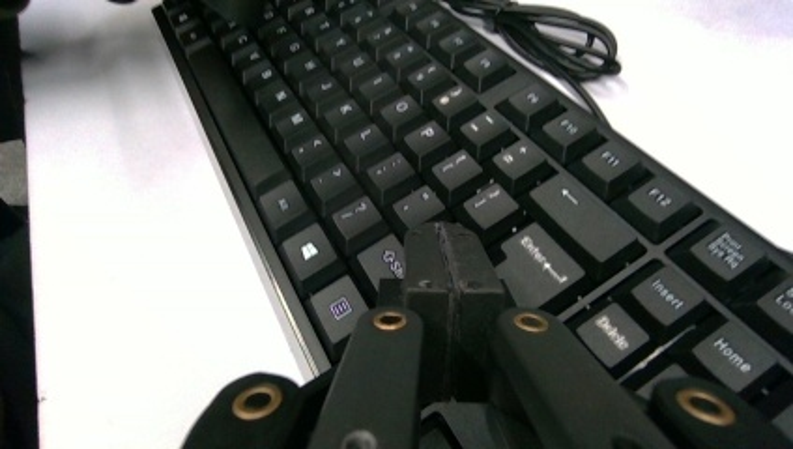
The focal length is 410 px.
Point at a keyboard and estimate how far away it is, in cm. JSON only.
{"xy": [384, 128], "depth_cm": 16.4}
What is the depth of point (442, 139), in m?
0.15
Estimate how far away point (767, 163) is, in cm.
14.4
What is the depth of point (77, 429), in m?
0.13
